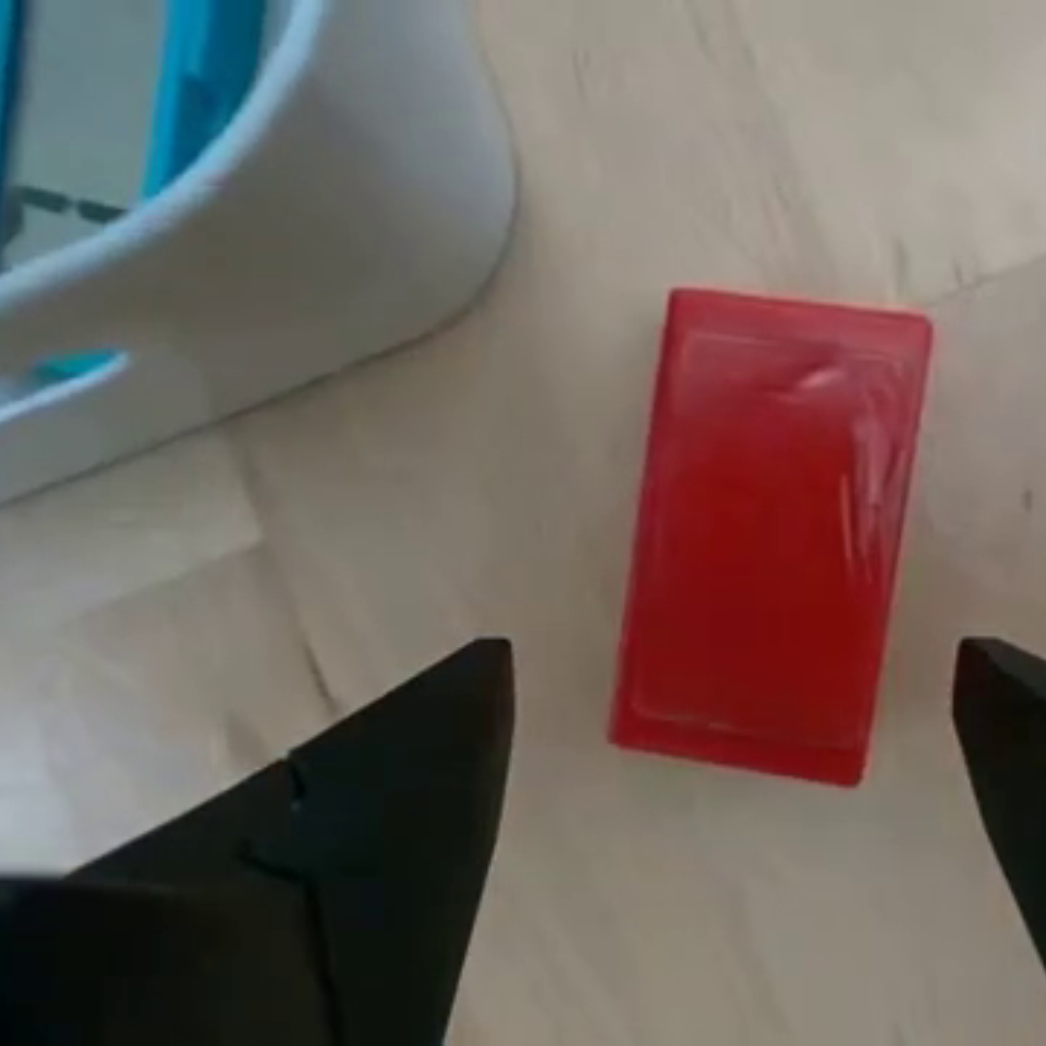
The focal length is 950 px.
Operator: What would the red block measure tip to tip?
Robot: roughly 2 inches
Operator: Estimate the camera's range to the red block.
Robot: roughly 5 inches
